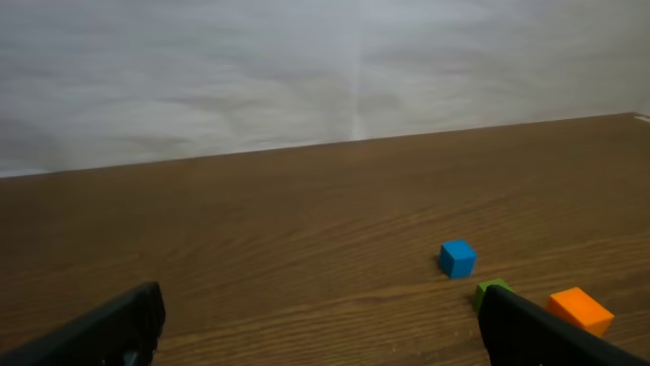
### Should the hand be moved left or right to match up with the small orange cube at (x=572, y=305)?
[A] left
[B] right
B

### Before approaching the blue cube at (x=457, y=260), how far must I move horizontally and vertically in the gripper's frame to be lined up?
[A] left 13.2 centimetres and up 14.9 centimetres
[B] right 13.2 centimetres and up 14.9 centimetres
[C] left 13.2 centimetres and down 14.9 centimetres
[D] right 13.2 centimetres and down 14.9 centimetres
D

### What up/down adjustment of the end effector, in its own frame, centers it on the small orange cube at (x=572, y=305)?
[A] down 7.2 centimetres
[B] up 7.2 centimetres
A

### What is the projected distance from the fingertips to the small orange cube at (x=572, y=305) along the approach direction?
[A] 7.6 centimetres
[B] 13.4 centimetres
A

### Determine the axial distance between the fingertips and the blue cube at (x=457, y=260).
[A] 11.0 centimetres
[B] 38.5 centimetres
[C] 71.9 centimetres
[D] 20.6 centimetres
D

